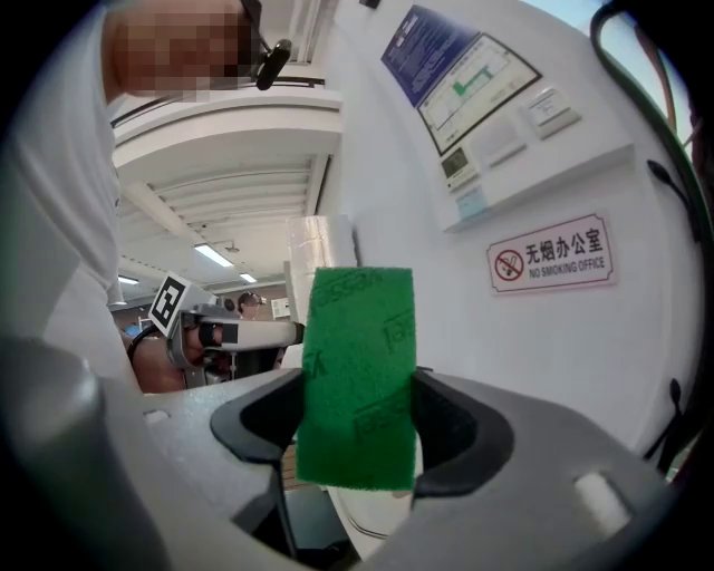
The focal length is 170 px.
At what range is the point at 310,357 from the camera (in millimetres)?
104

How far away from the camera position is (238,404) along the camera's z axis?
5.3 cm

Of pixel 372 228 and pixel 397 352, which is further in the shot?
pixel 372 228

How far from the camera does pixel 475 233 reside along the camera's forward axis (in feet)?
1.165

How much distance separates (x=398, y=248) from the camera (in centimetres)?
65.4

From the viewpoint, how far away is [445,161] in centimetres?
33.5

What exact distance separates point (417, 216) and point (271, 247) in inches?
137.68

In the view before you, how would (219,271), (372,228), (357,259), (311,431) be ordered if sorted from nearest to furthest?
(311,431) < (372,228) < (357,259) < (219,271)

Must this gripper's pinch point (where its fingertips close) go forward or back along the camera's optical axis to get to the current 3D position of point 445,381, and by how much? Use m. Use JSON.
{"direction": "back", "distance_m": 0.027}

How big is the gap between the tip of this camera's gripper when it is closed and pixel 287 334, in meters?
0.076

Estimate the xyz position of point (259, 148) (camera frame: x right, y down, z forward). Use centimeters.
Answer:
(-74.6, -102.9, 95.7)

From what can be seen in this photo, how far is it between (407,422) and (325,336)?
3.16 inches

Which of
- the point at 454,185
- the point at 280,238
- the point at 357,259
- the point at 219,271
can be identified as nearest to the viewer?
the point at 454,185

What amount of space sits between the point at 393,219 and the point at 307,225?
492 millimetres

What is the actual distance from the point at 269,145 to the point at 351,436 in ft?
5.195

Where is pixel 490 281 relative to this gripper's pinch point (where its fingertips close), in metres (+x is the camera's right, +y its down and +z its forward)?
(0.317, -0.061, 0.231)

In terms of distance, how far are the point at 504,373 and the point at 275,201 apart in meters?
2.641

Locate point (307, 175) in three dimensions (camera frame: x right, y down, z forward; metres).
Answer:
(-0.595, -1.278, 1.722)

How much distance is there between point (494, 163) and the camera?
0.232 meters

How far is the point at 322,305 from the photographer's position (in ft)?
0.363

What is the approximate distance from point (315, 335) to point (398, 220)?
2.036 ft

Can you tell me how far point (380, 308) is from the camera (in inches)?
4.36

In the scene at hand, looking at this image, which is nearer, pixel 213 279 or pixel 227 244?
pixel 227 244

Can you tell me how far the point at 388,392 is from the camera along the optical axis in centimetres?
9.8

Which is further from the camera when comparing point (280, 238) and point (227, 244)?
point (280, 238)

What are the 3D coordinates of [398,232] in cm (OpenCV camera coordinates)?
(15.9, -20.8, 63.8)

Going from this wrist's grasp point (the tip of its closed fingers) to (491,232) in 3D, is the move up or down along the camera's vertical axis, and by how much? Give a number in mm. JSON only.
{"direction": "up", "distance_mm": 173}
